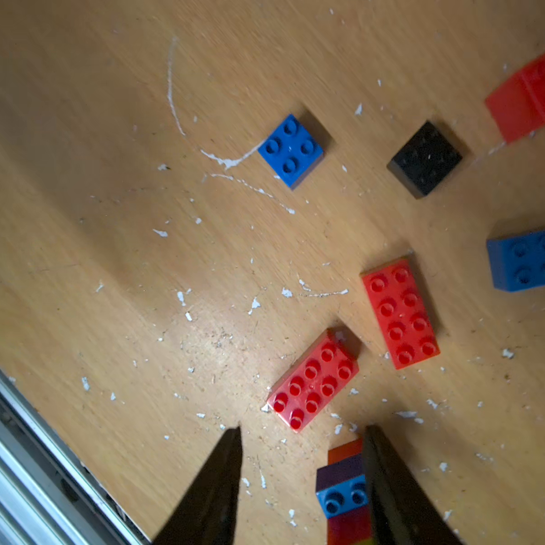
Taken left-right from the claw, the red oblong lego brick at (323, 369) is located 2 centimeters to the right.
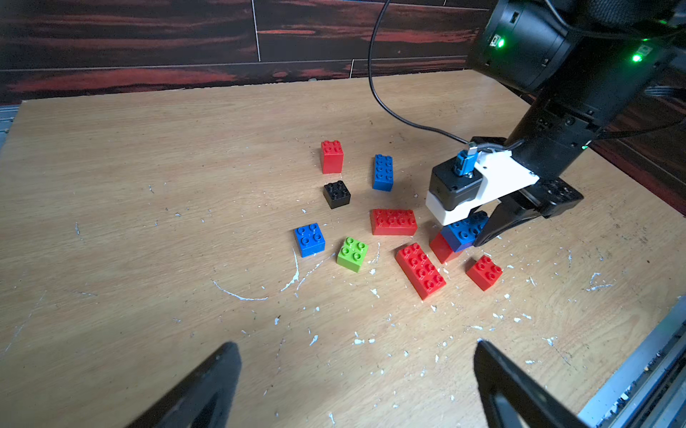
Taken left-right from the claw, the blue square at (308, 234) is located 5 centimeters to the left.
